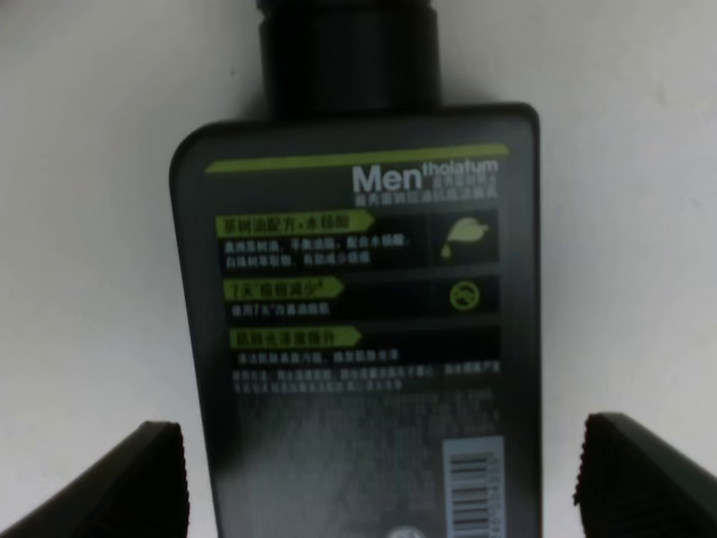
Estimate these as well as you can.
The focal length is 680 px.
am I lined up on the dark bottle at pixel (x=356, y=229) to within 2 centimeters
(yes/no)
No.
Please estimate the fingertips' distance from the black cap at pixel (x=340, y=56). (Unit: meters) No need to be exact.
About 0.07 meters straight-line.
